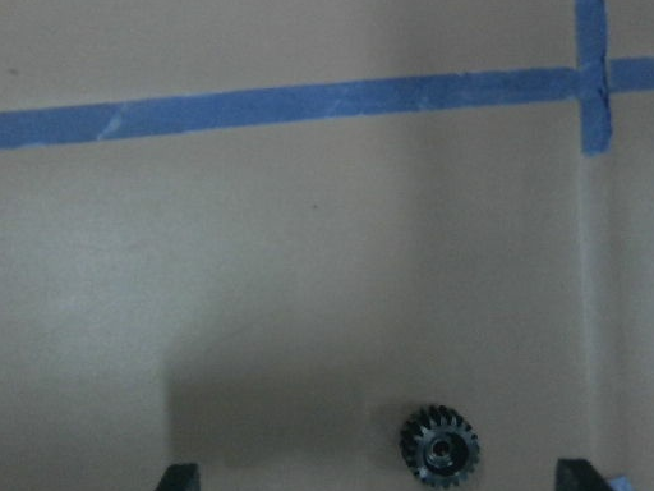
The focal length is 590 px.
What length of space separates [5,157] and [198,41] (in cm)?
6.1

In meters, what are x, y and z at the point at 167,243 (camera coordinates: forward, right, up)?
(0.167, -0.045, 0.001)

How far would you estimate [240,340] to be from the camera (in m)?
0.171

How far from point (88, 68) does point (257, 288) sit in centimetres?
7.6

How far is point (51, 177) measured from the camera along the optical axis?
6.43 inches

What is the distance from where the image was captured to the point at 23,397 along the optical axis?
0.544 feet

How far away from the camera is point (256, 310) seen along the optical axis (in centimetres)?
17.1

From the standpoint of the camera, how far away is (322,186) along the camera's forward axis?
0.171m

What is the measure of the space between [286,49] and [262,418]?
0.106 metres

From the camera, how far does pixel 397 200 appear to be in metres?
0.173

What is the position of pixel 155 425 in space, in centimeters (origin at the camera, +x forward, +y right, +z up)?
(17.0, -5.0, -5.2)

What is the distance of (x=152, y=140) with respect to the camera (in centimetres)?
16.5

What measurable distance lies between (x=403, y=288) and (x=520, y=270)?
0.036m

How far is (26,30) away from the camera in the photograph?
0.160 m

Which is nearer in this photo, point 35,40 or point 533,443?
point 35,40

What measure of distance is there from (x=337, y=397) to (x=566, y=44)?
0.124 metres

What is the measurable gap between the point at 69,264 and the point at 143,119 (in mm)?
45

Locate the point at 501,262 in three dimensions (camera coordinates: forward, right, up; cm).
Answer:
(17.8, 5.2, -0.5)

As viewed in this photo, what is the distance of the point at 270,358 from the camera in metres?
0.172
